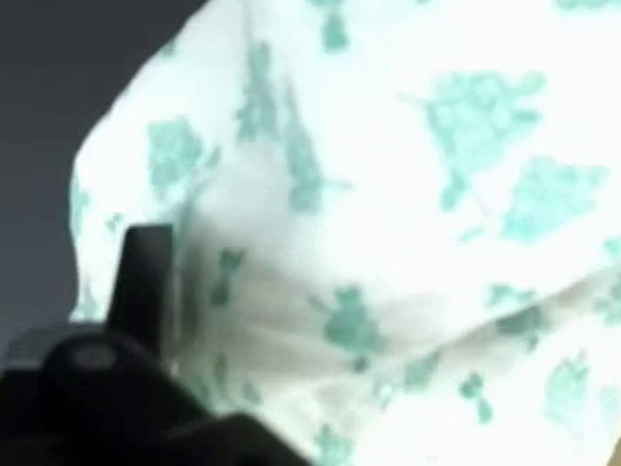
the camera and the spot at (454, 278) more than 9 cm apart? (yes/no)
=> yes
